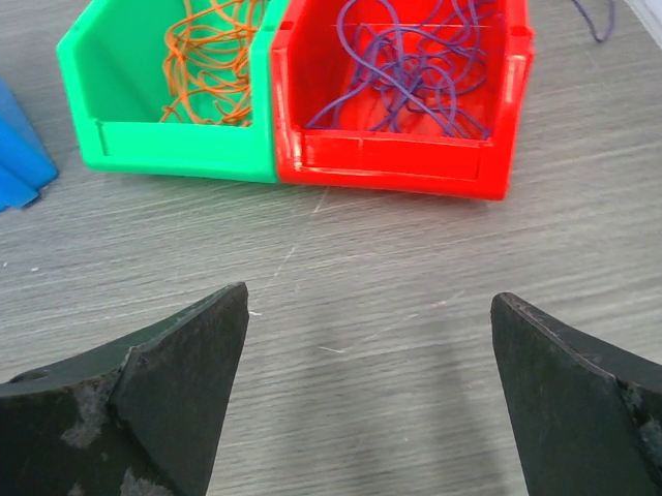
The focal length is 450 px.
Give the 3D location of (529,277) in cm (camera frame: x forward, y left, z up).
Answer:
(22.0, -10.1, -1.5)

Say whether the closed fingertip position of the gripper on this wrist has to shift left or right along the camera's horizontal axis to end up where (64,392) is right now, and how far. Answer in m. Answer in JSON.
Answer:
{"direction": "left", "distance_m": 0.050}

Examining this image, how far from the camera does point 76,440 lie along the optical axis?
0.231 feet

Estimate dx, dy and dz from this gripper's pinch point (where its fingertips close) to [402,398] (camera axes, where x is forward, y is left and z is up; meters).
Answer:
(0.054, -0.021, -0.052)

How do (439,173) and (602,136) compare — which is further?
(602,136)

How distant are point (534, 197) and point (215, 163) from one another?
0.583ft

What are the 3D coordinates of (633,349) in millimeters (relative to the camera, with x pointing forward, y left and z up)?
(192, -140, -47)

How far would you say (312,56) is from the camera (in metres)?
0.25

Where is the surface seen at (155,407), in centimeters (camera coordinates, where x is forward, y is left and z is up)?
(9.4, 3.5, -3.3)

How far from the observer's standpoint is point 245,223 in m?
0.27

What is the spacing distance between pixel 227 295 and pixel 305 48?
0.15 m

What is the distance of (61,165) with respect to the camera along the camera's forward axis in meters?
0.33

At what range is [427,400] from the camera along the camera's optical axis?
0.20 m

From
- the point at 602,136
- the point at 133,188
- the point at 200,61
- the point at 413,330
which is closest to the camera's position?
the point at 413,330

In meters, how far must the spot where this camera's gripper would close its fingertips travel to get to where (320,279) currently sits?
0.10

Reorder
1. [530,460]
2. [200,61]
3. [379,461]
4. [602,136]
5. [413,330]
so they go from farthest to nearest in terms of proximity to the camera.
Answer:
1. [200,61]
2. [602,136]
3. [413,330]
4. [379,461]
5. [530,460]

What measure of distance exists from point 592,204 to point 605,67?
114 mm

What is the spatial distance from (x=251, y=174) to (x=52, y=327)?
0.14 metres

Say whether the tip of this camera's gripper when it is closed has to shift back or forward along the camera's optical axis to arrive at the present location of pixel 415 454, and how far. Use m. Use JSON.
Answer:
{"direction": "forward", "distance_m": 0.042}

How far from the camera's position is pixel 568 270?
21.7 centimetres

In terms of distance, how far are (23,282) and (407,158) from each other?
0.23 m

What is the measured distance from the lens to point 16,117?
1.053ft

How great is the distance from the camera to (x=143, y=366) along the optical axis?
0.294 feet

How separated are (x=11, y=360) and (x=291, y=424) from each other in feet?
0.52

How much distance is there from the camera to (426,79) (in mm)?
290

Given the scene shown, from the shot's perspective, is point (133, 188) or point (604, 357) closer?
point (604, 357)

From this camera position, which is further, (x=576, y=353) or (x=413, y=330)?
(x=413, y=330)
